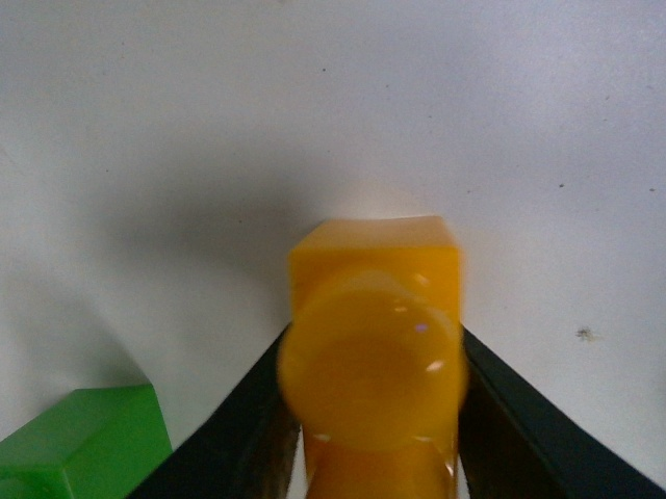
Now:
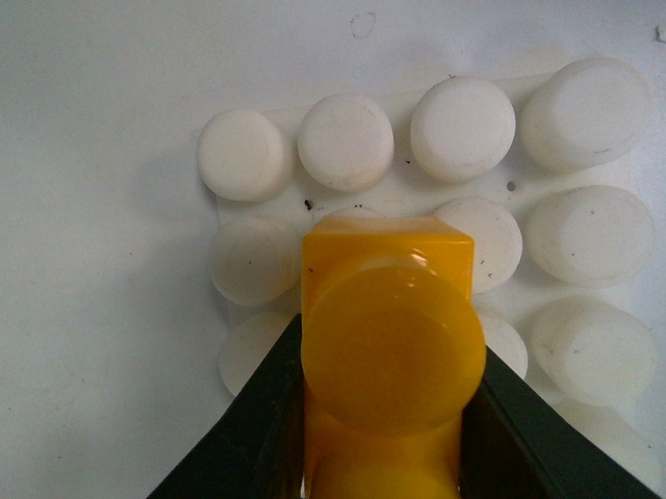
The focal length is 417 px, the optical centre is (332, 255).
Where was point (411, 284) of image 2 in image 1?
moved
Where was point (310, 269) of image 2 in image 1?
moved
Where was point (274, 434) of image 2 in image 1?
on the gripper
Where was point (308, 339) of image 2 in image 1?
on the gripper
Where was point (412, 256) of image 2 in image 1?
moved
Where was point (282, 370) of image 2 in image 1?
on the gripper
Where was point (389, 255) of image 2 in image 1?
moved
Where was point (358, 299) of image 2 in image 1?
moved
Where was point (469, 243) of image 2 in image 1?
moved
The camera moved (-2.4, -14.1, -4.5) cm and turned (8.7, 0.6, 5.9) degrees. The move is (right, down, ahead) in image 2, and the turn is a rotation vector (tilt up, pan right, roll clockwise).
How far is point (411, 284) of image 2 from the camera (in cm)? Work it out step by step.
In image 1: it moved, so can't triangulate
Depth by eye ~ 6.3 cm
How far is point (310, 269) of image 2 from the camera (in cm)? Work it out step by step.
In image 1: it moved, so can't triangulate
Depth by eye ~ 7.6 cm
